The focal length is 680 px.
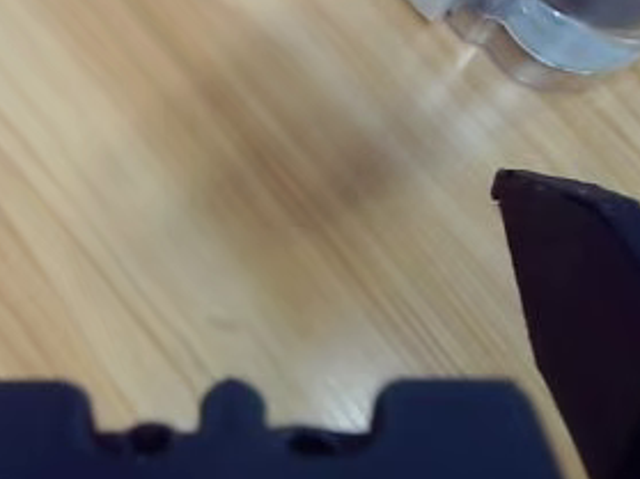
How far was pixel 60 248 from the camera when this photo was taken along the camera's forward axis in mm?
290

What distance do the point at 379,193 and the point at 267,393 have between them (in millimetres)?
98

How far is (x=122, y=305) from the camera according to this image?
289 millimetres

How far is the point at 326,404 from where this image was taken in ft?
0.95

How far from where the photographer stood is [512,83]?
306mm

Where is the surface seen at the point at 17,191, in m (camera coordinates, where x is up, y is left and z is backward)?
(0.022, 0.135, -0.291)

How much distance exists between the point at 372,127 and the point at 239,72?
64mm

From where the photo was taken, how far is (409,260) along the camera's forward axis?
29.7 centimetres

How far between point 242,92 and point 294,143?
0.108 feet

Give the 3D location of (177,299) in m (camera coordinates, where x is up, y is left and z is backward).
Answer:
(-0.026, 0.062, -0.291)

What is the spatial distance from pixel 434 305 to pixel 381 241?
35mm

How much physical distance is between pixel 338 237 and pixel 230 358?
0.229 ft

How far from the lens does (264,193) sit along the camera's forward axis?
296 millimetres

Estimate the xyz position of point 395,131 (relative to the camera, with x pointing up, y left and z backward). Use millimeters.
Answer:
(47, -32, -301)

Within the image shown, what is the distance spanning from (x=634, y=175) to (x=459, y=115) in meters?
0.08

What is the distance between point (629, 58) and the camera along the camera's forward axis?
0.27m

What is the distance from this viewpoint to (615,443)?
0.320 ft

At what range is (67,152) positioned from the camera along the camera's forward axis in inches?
11.55
